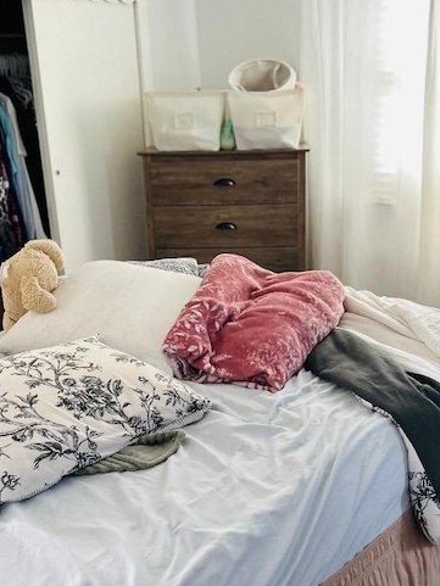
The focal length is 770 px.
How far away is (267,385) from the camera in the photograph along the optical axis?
1.79 metres

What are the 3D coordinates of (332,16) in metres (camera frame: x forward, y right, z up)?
(3.63, 0.51, 1.25)

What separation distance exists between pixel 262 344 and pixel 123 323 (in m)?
0.39

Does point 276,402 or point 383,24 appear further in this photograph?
point 383,24

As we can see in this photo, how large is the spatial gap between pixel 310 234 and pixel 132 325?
204 cm

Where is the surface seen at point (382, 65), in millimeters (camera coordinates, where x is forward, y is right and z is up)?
(3524, 722, 1004)

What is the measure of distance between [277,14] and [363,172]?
0.95 meters

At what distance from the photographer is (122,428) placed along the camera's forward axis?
1.54 m

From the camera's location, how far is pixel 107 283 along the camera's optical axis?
2179mm

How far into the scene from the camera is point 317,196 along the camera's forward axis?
382 cm

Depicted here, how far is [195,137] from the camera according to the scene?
362 cm

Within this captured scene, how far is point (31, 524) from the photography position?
1275mm

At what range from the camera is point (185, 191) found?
3662mm

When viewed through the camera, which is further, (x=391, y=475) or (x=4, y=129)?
(x=4, y=129)

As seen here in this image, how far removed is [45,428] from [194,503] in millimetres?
317

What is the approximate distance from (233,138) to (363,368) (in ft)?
6.81

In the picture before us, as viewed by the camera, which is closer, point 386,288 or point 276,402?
point 276,402

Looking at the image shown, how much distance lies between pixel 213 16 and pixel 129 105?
2.22ft

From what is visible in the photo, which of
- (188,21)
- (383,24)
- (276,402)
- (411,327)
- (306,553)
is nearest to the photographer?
(306,553)

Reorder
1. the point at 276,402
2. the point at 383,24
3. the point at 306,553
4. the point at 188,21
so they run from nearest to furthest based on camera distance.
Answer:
1. the point at 306,553
2. the point at 276,402
3. the point at 383,24
4. the point at 188,21

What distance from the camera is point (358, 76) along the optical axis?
3569 mm

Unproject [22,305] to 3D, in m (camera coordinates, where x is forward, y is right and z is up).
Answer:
(2.25, -0.57, -0.04)

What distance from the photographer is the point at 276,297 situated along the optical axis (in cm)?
206
